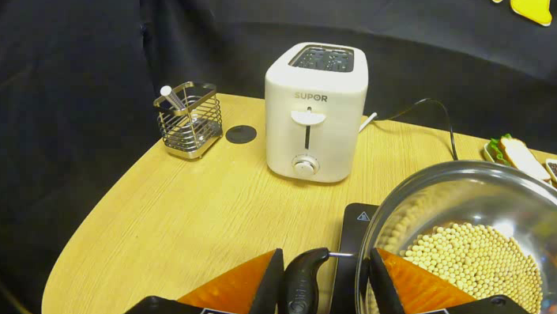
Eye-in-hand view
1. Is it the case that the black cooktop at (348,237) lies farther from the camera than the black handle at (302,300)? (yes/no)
Yes.
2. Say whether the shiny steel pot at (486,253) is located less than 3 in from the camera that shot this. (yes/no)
No.
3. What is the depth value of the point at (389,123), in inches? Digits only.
18.0
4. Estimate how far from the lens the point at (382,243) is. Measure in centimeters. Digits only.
16.6
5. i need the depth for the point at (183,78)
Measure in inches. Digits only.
23.1
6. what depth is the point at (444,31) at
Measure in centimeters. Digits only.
37.2
